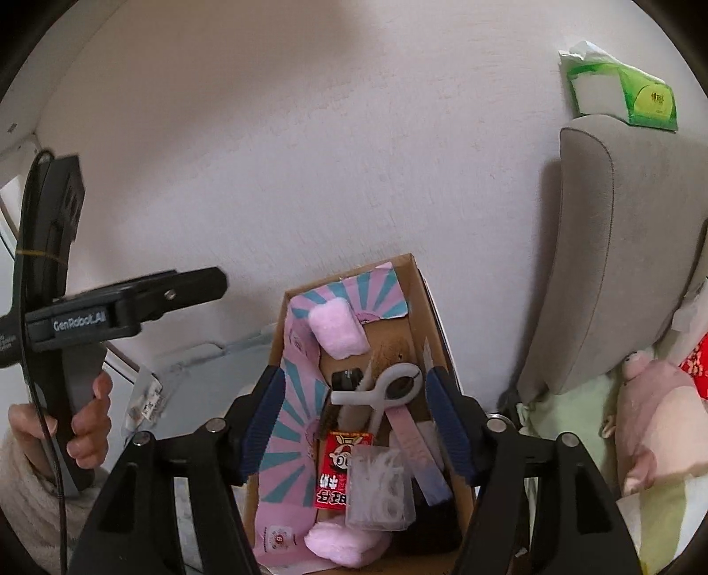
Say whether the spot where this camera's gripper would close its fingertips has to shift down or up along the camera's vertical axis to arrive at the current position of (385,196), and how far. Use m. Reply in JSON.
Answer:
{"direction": "up", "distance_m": 0.146}

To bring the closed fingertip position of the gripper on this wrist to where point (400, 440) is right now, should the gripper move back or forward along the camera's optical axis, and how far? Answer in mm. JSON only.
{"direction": "forward", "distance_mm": 97}

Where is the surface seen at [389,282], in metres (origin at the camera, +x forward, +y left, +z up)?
(0.317, -0.042, 0.018)

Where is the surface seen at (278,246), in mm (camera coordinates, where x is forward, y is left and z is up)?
(317, 90, 63)

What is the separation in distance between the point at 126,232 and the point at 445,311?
49.4 cm

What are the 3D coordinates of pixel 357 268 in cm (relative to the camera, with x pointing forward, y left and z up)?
(32.0, -0.5, 3.6)

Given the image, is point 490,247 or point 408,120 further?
point 490,247

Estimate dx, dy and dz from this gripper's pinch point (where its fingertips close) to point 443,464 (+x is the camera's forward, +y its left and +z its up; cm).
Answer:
(6.4, -7.6, -10.6)

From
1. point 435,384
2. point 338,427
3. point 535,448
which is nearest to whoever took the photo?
point 535,448

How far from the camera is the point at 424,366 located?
0.865 feet

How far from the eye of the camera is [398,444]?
8.81 inches

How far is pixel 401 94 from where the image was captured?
198mm

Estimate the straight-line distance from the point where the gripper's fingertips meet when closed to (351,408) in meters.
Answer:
0.16

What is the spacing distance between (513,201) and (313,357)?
12.27 inches

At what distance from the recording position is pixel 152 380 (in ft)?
1.47

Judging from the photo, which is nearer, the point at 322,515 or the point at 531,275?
the point at 322,515

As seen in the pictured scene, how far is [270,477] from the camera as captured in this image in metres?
0.19

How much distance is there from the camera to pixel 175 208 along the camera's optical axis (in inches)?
10.48

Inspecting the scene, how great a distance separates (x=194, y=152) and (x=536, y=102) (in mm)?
372

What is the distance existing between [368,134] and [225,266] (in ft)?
0.79

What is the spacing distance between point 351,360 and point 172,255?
28.4 centimetres

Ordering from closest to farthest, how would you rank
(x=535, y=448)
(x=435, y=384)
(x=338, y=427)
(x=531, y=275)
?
(x=535, y=448) → (x=435, y=384) → (x=338, y=427) → (x=531, y=275)

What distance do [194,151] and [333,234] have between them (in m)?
0.19

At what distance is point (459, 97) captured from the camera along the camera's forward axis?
7.68 inches

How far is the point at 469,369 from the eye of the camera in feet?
1.77

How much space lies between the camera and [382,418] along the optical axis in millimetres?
256
